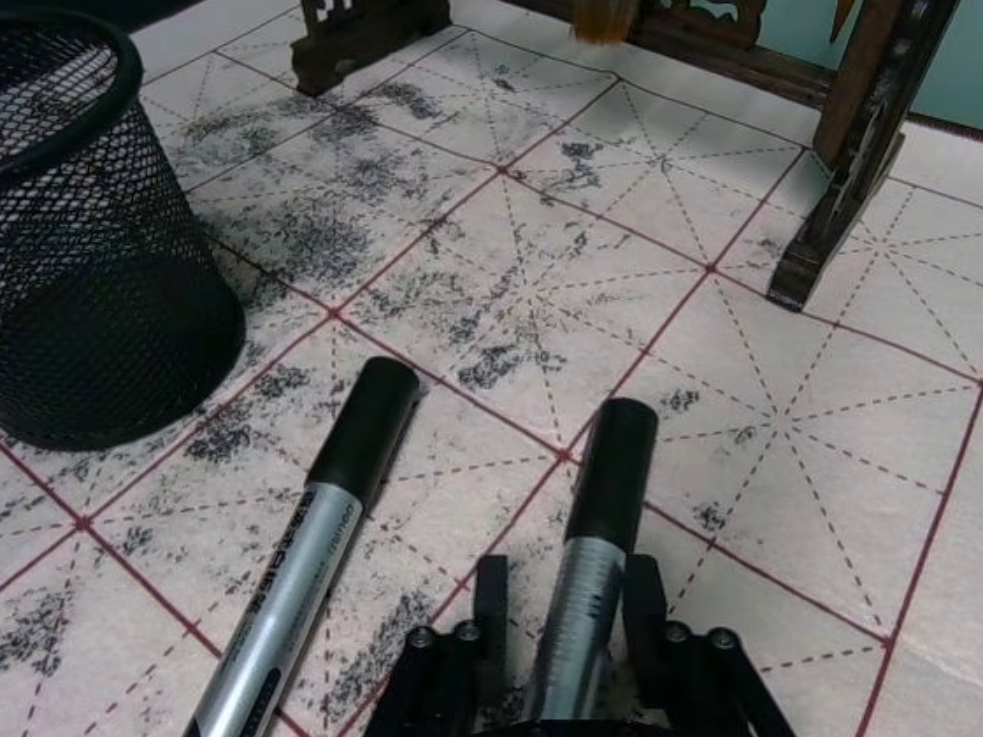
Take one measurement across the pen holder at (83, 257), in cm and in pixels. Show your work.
Actual size ≈ 12.2 cm
Edge pixels: (111, 27), (111, 446)
Size in the image = 446 - 27 = 419 px
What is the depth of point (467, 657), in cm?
13.9
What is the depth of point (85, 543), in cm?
19.6
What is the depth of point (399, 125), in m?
0.328
